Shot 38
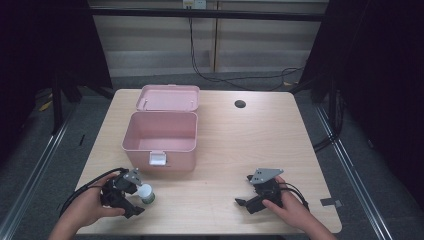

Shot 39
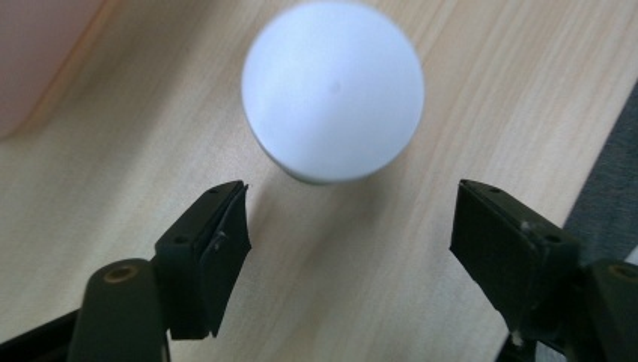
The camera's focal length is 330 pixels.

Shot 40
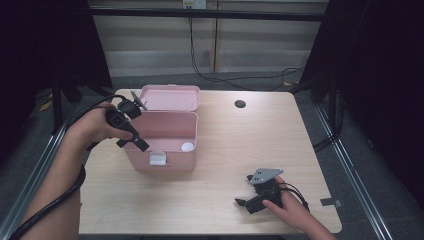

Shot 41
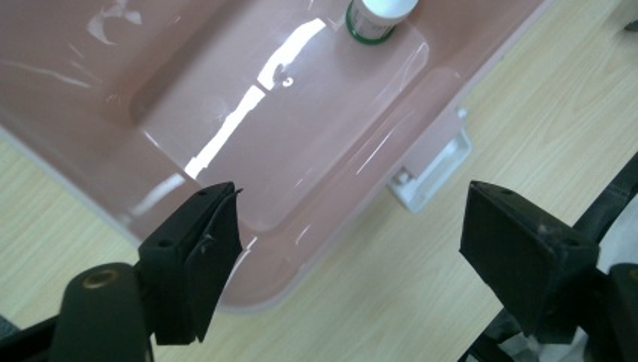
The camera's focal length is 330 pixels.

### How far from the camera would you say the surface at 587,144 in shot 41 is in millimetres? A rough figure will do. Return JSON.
{"estimate_mm": 285}

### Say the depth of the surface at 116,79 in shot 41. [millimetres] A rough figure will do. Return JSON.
{"estimate_mm": 228}

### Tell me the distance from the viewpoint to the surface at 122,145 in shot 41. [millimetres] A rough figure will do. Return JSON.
{"estimate_mm": 201}

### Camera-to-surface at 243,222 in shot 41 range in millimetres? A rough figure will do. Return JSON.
{"estimate_mm": 253}

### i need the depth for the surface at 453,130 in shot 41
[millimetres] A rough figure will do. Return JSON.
{"estimate_mm": 137}

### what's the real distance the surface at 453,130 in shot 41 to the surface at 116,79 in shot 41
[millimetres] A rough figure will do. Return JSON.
{"estimate_mm": 224}

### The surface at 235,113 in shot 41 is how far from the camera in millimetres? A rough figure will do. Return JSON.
{"estimate_mm": 248}

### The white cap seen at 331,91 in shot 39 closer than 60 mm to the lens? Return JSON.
{"estimate": false}

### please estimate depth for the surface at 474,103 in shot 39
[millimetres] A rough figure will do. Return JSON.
{"estimate_mm": 134}

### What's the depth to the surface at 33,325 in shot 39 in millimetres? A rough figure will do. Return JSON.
{"estimate_mm": 119}

